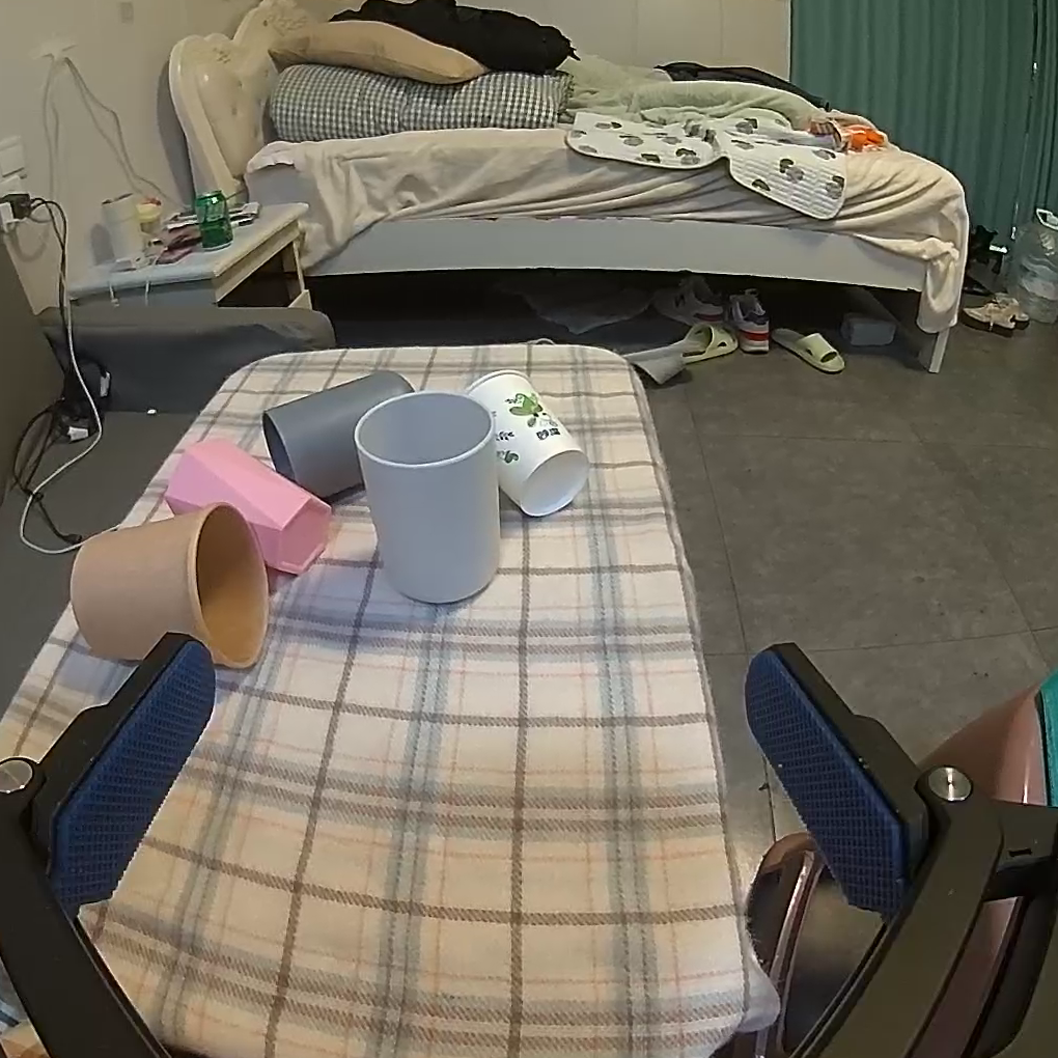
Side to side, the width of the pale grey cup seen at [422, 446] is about 7 centimetres.
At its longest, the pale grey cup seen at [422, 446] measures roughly 12 centimetres.
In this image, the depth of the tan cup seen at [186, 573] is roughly 28 centimetres.
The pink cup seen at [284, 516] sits 36 centimetres from the camera.
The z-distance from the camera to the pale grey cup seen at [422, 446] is 36 centimetres.
